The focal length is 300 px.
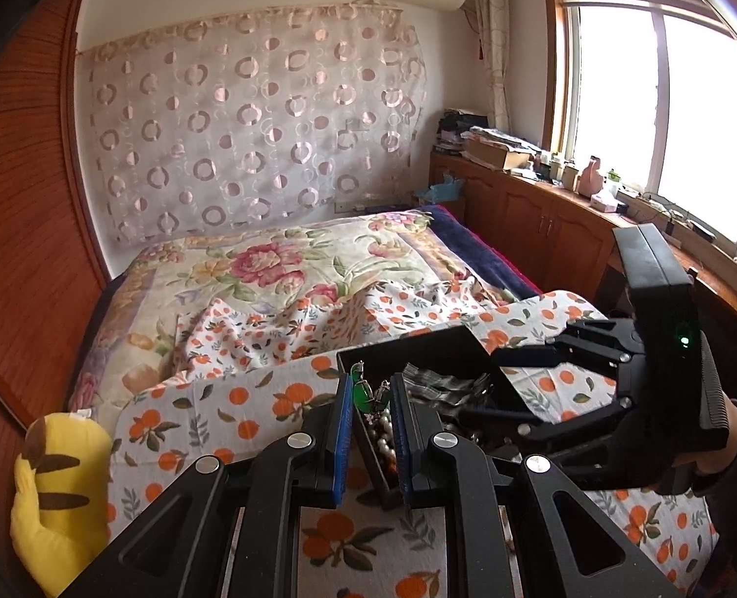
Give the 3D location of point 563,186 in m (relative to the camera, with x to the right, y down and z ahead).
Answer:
(1.137, -0.674, 1.416)

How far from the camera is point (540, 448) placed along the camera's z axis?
0.411ft

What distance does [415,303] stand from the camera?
0.678 m

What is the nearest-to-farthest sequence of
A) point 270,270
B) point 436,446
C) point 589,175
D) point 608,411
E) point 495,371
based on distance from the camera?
point 436,446 < point 608,411 < point 495,371 < point 270,270 < point 589,175

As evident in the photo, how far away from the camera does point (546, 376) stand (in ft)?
0.963

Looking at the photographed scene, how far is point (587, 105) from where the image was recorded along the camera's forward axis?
122.9 centimetres

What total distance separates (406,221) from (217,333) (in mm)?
996

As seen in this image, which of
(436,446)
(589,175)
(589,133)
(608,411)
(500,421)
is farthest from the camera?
(589,133)

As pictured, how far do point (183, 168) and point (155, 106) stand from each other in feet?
1.617

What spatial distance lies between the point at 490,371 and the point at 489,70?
7.276ft

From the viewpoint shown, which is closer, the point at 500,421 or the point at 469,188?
the point at 500,421

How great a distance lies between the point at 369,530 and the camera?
17.6 centimetres

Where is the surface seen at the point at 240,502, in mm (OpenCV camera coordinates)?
(-34, 54, 62)

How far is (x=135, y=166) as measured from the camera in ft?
4.414

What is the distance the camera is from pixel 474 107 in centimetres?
189.9

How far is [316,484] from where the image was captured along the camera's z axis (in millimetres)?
65

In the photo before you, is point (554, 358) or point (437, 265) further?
point (437, 265)

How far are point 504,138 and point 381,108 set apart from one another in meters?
0.839

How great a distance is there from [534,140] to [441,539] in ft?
7.175

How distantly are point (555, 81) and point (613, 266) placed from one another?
1.266m

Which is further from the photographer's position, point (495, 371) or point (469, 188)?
point (469, 188)

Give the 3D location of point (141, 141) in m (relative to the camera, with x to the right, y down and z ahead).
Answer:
(-1.411, -0.989, 1.282)

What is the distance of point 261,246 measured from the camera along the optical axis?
1.148 metres
